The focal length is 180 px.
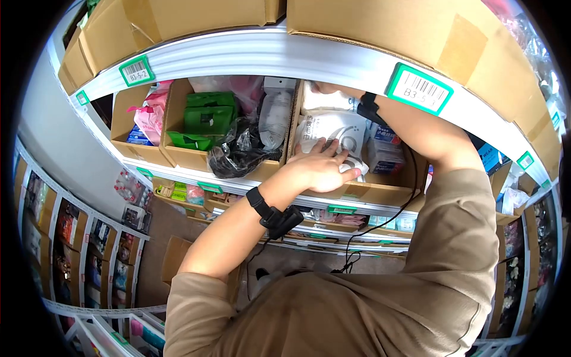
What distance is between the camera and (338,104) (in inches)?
19.16

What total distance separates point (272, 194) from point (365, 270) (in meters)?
1.532

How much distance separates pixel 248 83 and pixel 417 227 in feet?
1.586

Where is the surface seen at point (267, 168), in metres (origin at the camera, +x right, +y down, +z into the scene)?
(-0.055, -0.015, 0.362)

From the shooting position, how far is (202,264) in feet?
0.759

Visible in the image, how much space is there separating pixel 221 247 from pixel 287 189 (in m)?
0.137

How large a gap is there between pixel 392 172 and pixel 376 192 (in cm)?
13.8

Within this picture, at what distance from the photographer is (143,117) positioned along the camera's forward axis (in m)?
0.318

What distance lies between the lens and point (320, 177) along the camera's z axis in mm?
299

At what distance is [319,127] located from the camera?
434 mm

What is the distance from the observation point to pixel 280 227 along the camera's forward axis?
0.324 meters

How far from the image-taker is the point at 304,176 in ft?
0.941

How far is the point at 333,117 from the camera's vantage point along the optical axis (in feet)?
1.409

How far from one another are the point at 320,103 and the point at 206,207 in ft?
1.915

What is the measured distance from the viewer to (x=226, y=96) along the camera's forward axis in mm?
408

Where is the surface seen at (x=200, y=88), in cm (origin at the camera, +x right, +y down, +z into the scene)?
(-24.6, -22.8, 39.3)

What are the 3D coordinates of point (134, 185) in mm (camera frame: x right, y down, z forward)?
(-1603, 90, 1304)
